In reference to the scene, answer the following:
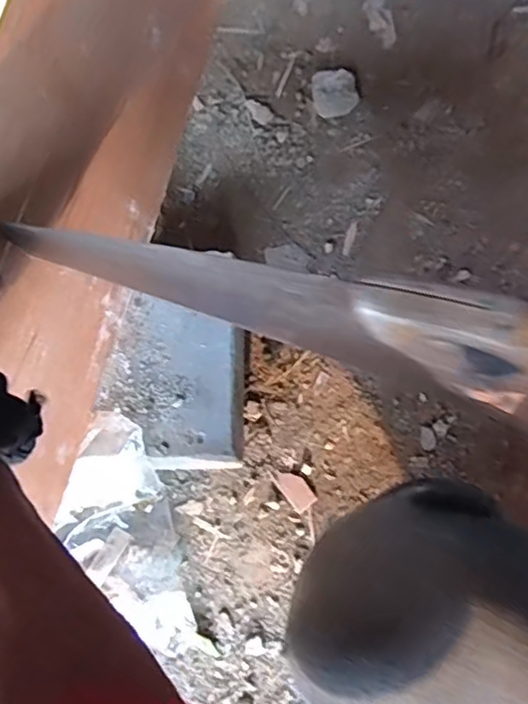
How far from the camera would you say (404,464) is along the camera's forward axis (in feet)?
2.155

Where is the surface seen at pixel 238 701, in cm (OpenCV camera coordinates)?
(-2.7, 35.8, 60.9)

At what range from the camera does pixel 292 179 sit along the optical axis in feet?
2.415

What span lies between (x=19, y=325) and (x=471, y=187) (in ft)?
1.683

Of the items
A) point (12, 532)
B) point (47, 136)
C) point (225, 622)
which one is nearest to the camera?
point (12, 532)

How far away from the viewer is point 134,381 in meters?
0.566

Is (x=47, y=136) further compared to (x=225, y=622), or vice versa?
(x=225, y=622)

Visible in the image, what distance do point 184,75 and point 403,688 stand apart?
1.860ft

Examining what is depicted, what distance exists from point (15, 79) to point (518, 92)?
1.804ft

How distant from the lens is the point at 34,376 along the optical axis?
18.32 inches

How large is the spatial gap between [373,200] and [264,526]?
386mm

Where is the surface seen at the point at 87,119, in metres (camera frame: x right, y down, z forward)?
(-0.139, -0.181, 0.486)

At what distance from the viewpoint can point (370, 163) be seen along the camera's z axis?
0.733 meters

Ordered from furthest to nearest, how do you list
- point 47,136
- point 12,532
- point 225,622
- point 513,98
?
point 513,98 → point 225,622 → point 47,136 → point 12,532

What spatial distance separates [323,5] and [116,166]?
0.399 m

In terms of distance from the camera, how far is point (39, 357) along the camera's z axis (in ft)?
1.545

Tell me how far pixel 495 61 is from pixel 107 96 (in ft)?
1.529

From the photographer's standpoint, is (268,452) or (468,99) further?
(468,99)

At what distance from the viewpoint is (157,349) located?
0.576 metres

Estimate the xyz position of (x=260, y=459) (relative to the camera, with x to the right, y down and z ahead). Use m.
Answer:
(-0.005, 0.118, 0.663)

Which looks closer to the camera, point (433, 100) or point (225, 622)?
point (225, 622)

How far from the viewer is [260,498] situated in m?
0.655

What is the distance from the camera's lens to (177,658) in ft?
2.002
